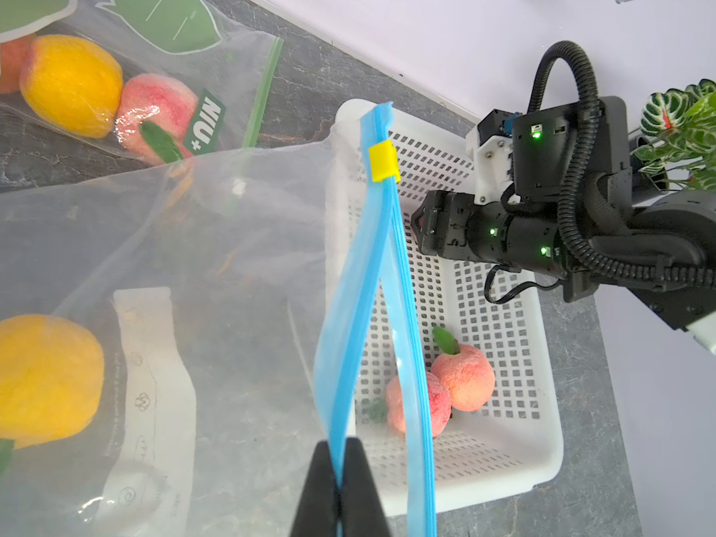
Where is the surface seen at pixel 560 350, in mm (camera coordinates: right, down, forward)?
(337, 129, 606)

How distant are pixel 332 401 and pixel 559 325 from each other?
64.9cm

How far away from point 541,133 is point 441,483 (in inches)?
10.49

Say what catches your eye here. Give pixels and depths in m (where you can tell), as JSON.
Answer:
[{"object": "yellow fruit", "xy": [19, 383]}, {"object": "pink fruit", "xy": [150, 111], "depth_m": 0.270}, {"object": "clear zip-top bag", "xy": [207, 283]}, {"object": "orange-yellow fruit", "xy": [71, 84], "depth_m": 0.242}, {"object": "yellow slider", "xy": [383, 161]}]

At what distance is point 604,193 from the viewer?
0.762ft

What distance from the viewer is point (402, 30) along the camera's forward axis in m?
0.534

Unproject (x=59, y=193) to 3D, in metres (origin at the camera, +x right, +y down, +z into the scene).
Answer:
(-0.259, -0.061, 0.271)

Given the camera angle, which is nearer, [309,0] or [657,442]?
[309,0]

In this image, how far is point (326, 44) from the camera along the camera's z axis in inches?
19.63

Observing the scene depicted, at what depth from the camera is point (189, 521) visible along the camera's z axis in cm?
26.4

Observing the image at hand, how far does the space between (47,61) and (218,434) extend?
1.014 ft

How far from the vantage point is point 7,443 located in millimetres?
207

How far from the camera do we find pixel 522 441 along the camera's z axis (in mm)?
381

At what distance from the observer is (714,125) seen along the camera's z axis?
42.8cm

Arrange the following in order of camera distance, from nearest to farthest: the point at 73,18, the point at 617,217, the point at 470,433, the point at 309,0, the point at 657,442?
the point at 617,217, the point at 73,18, the point at 470,433, the point at 309,0, the point at 657,442

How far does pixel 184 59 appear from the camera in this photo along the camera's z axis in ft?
1.043

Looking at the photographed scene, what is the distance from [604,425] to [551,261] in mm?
512

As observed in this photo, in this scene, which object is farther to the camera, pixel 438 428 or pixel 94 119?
pixel 438 428
